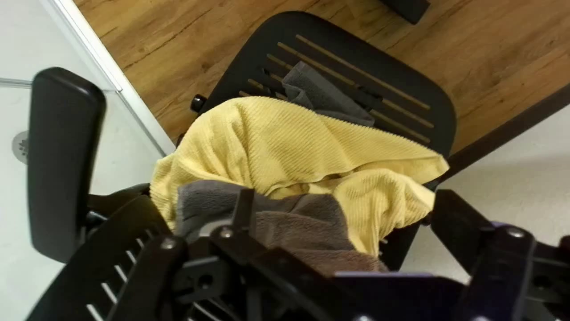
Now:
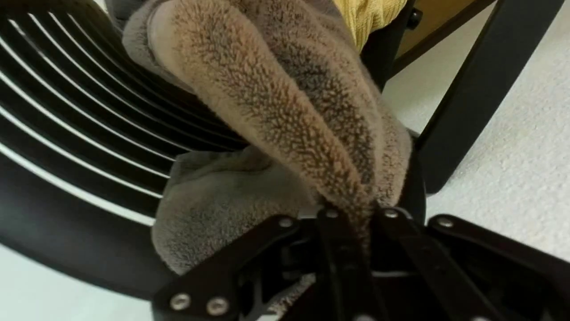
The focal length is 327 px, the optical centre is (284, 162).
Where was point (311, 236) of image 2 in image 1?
on the gripper
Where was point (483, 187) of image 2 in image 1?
out of view
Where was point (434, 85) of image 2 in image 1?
[430, 251]
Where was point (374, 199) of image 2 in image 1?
on the gripper
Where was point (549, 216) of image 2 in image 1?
out of view
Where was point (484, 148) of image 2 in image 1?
out of view
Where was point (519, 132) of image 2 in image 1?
out of view
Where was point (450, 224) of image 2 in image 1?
on the gripper
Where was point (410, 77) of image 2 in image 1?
hidden
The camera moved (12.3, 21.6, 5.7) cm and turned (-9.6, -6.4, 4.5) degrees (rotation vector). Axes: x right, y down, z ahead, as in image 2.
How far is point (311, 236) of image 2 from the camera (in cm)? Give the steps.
Match in image 1: it moves with the camera, so can't triangulate
Estimated depth ≈ 12.2 cm
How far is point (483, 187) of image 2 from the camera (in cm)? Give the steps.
Match in image 1: out of view, so can't triangulate
Estimated depth ≈ 36.3 cm
